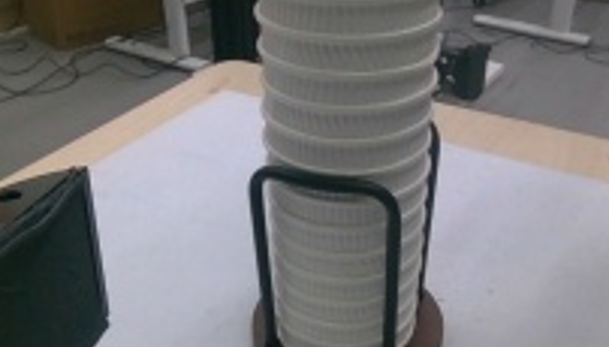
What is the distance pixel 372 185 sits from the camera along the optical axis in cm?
27.5

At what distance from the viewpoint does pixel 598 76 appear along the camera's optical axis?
7.682ft

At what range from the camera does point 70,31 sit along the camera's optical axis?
8.426 feet

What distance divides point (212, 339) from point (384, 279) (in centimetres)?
12.2

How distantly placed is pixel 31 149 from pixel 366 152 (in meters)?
1.798

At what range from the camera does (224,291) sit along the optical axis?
41.2 centimetres

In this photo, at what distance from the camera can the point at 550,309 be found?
1.271ft

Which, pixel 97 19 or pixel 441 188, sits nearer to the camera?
pixel 441 188

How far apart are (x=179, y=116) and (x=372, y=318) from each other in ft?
1.199

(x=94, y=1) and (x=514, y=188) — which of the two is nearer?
(x=514, y=188)

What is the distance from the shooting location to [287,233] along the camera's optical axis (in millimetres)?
309

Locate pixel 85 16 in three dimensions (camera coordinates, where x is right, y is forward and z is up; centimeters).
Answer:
(-83.0, 258.3, 60.0)

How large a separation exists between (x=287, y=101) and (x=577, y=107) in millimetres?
2083

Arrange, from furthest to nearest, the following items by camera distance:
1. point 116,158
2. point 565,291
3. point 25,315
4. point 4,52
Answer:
point 4,52 → point 116,158 → point 565,291 → point 25,315

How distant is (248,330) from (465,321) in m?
0.128

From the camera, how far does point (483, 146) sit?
59.4 centimetres

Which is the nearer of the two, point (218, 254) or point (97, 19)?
point (218, 254)

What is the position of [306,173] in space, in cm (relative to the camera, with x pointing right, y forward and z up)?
(0.1, 28.2, 0.0)

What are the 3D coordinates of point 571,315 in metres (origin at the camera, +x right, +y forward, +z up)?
(0.161, 0.381, -0.085)

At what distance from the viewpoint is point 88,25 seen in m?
2.601

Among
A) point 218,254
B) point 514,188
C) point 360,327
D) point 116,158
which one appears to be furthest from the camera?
point 116,158

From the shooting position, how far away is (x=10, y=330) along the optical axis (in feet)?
0.226

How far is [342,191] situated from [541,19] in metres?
2.871
